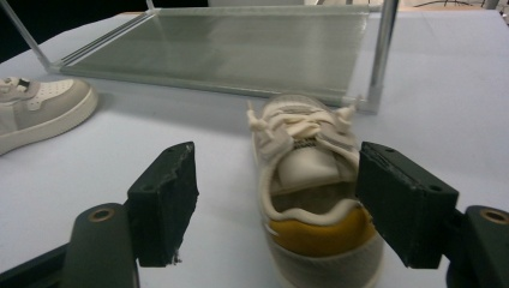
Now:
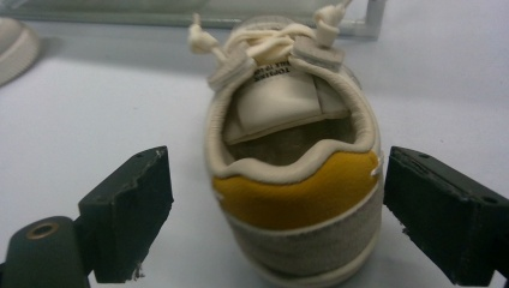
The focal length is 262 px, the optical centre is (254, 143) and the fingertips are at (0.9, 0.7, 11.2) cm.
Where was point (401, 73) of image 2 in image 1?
[396, 143]
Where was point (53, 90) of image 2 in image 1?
[109, 139]
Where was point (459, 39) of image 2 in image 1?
[441, 117]
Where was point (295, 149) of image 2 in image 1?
[316, 201]
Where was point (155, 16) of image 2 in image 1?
[195, 82]
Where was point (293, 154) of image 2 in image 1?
[315, 204]
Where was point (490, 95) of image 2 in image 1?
[465, 165]
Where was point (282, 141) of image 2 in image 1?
[306, 194]
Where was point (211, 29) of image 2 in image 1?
[242, 96]
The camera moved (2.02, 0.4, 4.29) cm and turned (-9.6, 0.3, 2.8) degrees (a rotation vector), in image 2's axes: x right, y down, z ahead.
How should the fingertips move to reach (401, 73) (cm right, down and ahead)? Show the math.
Same point in image 1: (396, 143)
Lens distortion: small
Corrected for the turn = (396, 143) rotated by (9.6, -0.3, -2.8) degrees = (395, 92)
Parallax in y = 92 - 73 = 19 px
Pixels from centre = 92 - 143 = -51 px
Depth = (focal length * move down - pixels from centre * move ahead) / parallax = (262 * 0.4 - (-51) * 4.29) / 19 = (104.8 - (-218.79)) / 19 = 323.59 / 19 = 17.0 cm
Right of the camera = (x - centre x) * depth / focal length = (401 - 254) * 17.0 / 262 = 9.5 cm
Down from the camera = (y - centre y) * depth / focal length = (73 - 143) * 17.0 / 262 = -4.5 cm
From the fingertips = (right, down, depth) - fingertips = (9.5, -4.5, 17.0) - (0.9, 0.7, 11.2) = (8.6, -5.2, 5.8) cm
Would closing now pinch that exact spot? no
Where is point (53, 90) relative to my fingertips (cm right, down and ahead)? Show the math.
Same point in image 1: (109, 139)
Lens distortion: small
Corrected for the turn = (109, 139) rotated by (9.6, -0.3, -2.8) degrees = (104, 102)
Parallax in x = 104 - 53 = 51 px
Pixels from centre = 104 - 254 = -150 px
Depth = (focal length * move right - pixels from centre * move ahead) / parallax = (262 * 2.02 - (-150) * 4.29) / 51 = (529.24 - (-643.5)) / 51 = 1172.74 / 51 = 23.0 cm
Right of the camera ~ -17.9 cm
Down from the camera ~ -4.7 cm
From the fingertips = (right, down, depth) - fingertips = (-17.9, -4.7, 23.0) - (0.9, 0.7, 11.2) = (-18.8, -5.4, 11.8) cm
Would closing now pinch that exact spot? no
